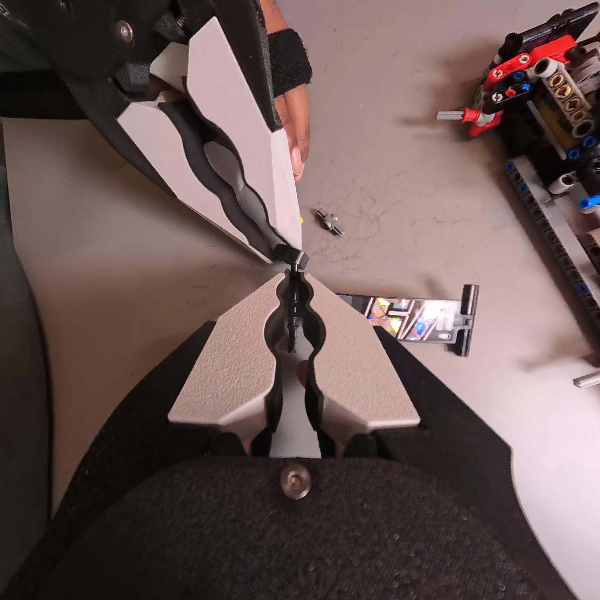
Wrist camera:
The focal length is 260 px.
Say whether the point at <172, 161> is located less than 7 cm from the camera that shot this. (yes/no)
no
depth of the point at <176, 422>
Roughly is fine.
6 cm
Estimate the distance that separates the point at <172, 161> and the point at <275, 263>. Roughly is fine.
8 cm
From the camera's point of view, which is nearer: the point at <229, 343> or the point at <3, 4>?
the point at <229, 343>
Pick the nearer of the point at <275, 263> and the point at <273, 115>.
the point at <273, 115>
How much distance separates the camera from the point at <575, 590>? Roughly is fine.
13 cm
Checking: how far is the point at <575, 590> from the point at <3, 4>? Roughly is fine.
45 cm
